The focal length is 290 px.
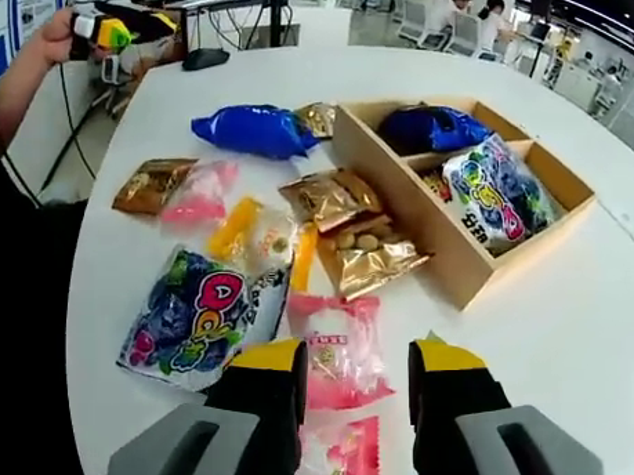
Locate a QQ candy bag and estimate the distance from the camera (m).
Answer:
(198, 315), 0.145 m

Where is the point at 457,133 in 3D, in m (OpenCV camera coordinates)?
(0.108, -0.080, 0.196)

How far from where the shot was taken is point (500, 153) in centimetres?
18.1

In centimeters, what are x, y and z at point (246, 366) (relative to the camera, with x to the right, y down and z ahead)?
(-2.4, 4.2, 8.6)

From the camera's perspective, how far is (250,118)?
0.773ft

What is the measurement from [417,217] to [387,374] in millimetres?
101

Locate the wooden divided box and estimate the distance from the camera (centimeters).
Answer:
(474, 274), 14.5 centimeters

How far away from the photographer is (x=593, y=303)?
155 mm

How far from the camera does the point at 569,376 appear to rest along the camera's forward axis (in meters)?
0.121

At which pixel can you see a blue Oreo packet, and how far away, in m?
(257, 129), 0.236 m

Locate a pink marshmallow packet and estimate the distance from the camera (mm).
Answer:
(336, 350), 128 mm

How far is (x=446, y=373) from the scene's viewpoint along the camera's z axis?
82 millimetres

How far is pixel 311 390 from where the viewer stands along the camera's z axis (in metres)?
0.116

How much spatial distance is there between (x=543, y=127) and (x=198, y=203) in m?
0.560

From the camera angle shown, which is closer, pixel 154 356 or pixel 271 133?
pixel 154 356

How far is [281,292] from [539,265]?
0.199m

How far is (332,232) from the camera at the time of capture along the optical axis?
19.2 cm

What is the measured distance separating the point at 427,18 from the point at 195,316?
342.6cm

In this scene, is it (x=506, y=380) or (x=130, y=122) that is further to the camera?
(x=130, y=122)

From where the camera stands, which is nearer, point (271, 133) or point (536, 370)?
point (536, 370)

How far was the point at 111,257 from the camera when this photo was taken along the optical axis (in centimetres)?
18.0
